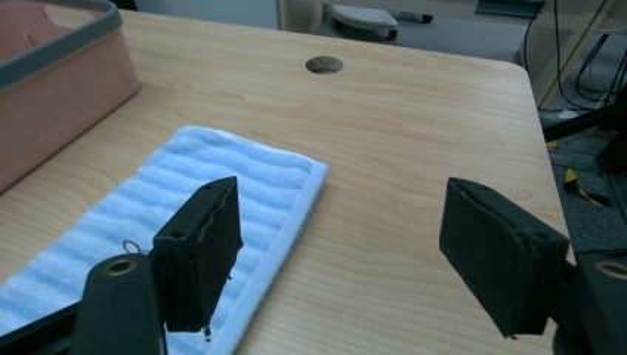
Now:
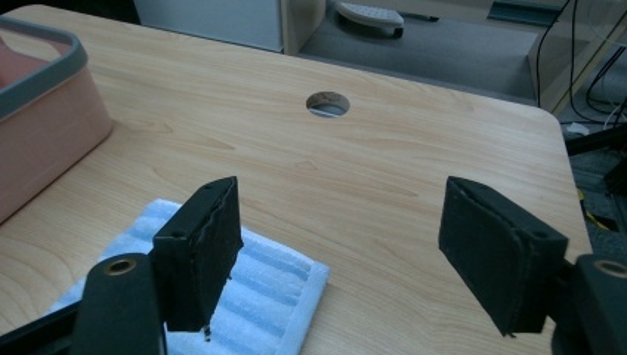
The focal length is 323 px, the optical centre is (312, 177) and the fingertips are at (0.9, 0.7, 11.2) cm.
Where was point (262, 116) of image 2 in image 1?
[268, 75]
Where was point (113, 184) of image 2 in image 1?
[143, 125]
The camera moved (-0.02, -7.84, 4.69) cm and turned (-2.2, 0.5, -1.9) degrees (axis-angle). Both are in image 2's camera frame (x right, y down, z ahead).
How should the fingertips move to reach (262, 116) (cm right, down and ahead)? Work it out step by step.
Same point in image 1: (268, 75)
Lens distortion: small
Corrected for the turn = (268, 75) rotated by (2.2, -0.5, 1.9) degrees = (268, 60)
Disparity in y = 60 - 116 = -56 px
Pixels from centre = 60 - 177 = -117 px
Depth = (focal length · move down - pixels from centre · move ahead) / disparity = (323 · (-7.84) - (-117) · 4.69) / (-56) = (-2532.32 - (-548.73)) / (-56) = -1983.59 / (-56) = 35.4 cm
Right of the camera = (x - centre x) · depth / focal length = (262 - 312) · 35.4 / 323 = -5.5 cm
Down from the camera = (y - centre y) · depth / focal length = (116 - 177) · 35.4 / 323 = -6.7 cm
From the fingertips = (right, down, depth) - fingertips = (-5.5, -6.7, 35.4) - (0.9, 0.7, 11.2) = (-6.4, -7.4, 24.2) cm
Would closing now pinch that exact spot? no
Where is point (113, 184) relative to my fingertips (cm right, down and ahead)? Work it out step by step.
Same point in image 1: (143, 125)
Lens distortion: small
Corrected for the turn = (143, 125) rotated by (2.2, -0.5, 1.9) degrees = (140, 106)
Disparity in y = 106 - 184 = -78 px
Pixels from centre = 106 - 177 = -71 px
Depth = (focal length · move down - pixels from centre · move ahead) / disparity = (323 · (-7.84) - (-71) · 4.69) / (-78) = (-2532.32 - (-332.99)) / (-78) = -2199.33 / (-78) = 28.2 cm
Right of the camera ≈ -17.6 cm
Down from the camera ≈ 0.6 cm
From the fingertips = (right, down, depth) - fingertips = (-17.6, 0.6, 28.2) - (0.9, 0.7, 11.2) = (-18.5, -0.1, 17.0) cm
Would closing now pinch that exact spot? no
